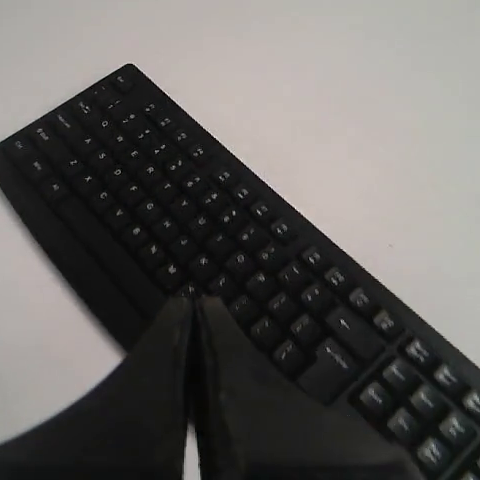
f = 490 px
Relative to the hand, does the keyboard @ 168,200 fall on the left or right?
Left!

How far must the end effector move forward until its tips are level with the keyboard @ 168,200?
226 mm along the approach axis.

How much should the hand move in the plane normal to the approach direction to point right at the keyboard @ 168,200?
The gripper should go 11 mm to the left and 33 mm down.

